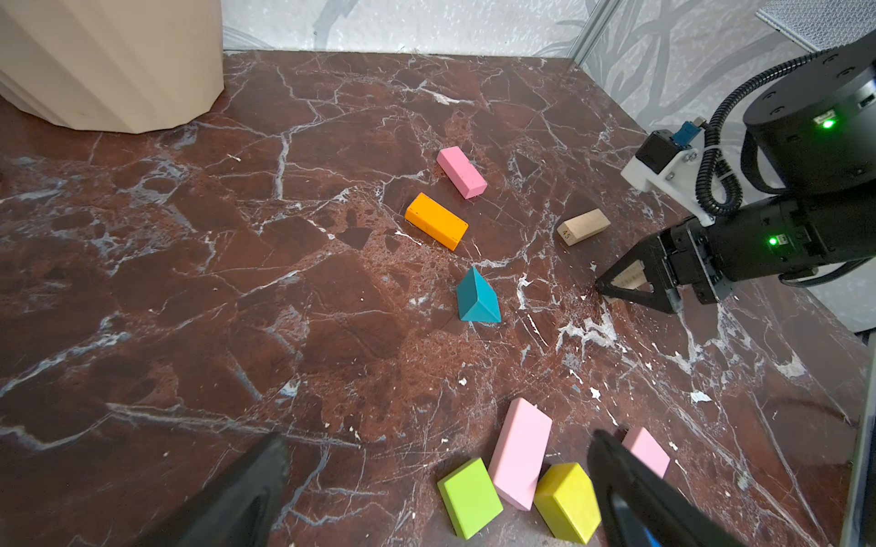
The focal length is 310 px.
How far to the left or right of where the gripper is pointing is the top pink bar located at (470, 183) in cm?

right 4.2

If we only count the gripper's forward direction, how far is the yellow cube located at (427, 215) from the fingertips in cm? Leave out the unit.

22.6

How much up or down, in tool terms, separates the jaws' aim from the top pink bar located at (470, 183) in cm?

up 1.7

